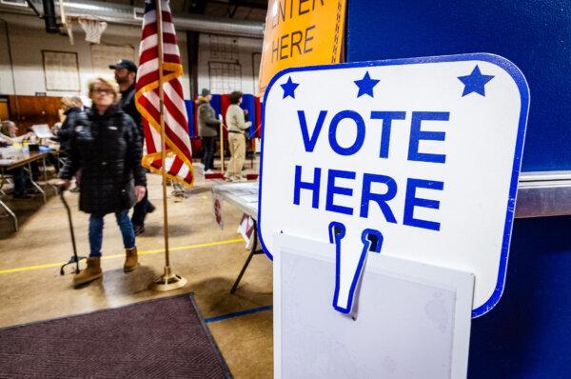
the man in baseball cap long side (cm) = 172
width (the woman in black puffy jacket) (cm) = 68
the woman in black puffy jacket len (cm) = 162
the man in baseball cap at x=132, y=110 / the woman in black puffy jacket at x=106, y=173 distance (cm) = 106
